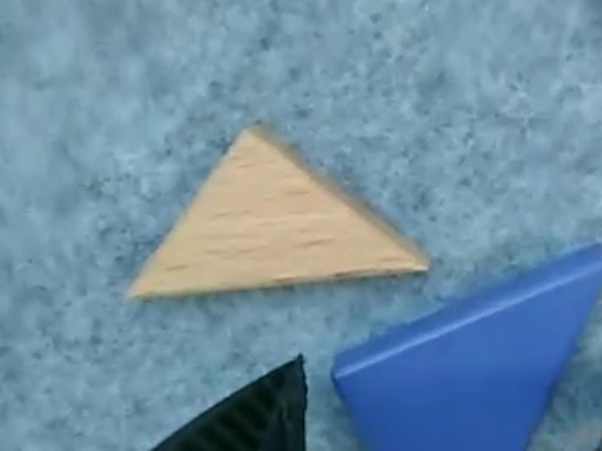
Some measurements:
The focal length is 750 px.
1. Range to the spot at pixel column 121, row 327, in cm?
13.1
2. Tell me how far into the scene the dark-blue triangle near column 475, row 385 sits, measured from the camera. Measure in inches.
4.4
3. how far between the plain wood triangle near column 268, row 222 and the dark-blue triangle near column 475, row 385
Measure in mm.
40
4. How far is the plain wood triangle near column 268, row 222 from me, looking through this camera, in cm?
11.1
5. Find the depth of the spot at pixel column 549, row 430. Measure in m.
0.124
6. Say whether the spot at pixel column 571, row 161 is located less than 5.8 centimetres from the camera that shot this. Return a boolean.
false
